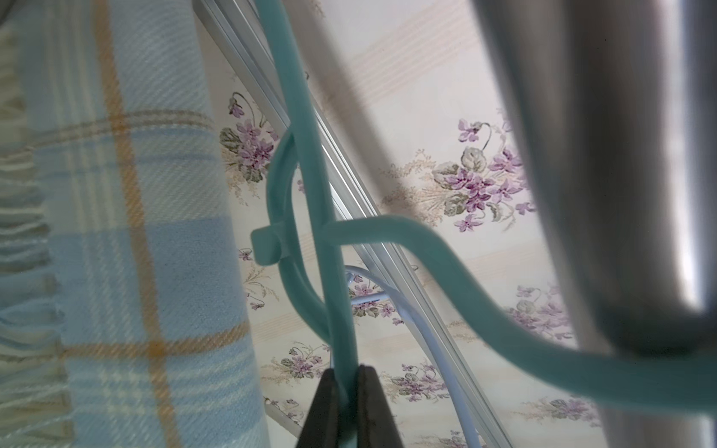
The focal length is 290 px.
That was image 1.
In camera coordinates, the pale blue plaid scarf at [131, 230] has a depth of 10.2 centimetres.
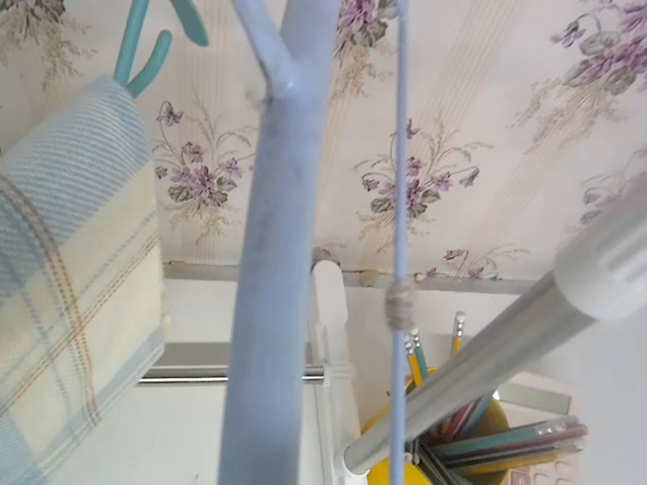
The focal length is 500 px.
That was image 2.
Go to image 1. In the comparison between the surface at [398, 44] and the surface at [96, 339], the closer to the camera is the surface at [96, 339].
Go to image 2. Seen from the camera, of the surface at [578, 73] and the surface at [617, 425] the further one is the surface at [617, 425].
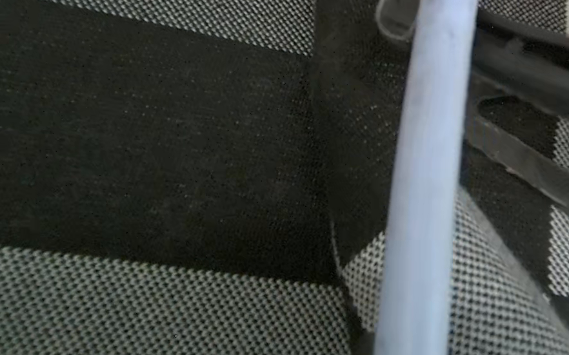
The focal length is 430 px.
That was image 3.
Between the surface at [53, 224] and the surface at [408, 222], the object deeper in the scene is the surface at [53, 224].
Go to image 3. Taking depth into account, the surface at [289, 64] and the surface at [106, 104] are 5.9 centimetres apart.
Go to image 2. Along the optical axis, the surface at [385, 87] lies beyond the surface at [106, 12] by 8.6 centimetres.
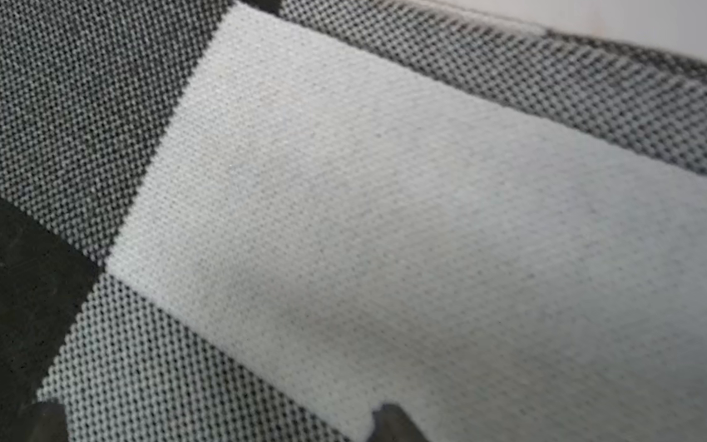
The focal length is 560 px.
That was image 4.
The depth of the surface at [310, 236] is 13.6 centimetres.
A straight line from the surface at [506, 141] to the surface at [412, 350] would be 4.7 centimetres long.
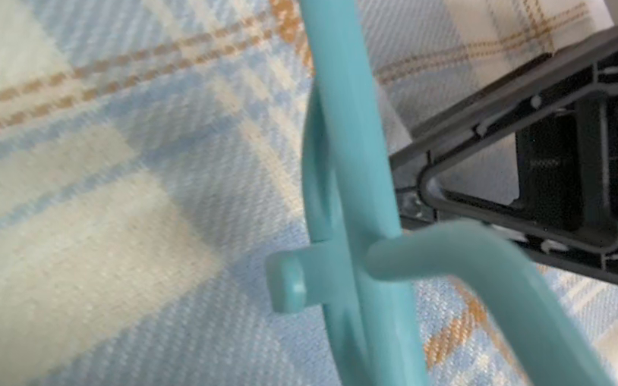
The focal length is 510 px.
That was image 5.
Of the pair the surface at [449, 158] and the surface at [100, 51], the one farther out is the surface at [449, 158].
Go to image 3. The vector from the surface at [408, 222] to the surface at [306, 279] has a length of 8.3 centimetres.
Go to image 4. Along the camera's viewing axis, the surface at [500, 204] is 13.5 centimetres out.
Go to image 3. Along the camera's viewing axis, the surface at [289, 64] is 16.2 centimetres out.
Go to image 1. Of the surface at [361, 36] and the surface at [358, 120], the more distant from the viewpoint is the surface at [358, 120].
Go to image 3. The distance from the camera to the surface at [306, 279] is 14.6 centimetres.
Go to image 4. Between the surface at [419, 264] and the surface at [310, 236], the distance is 2.4 centimetres.
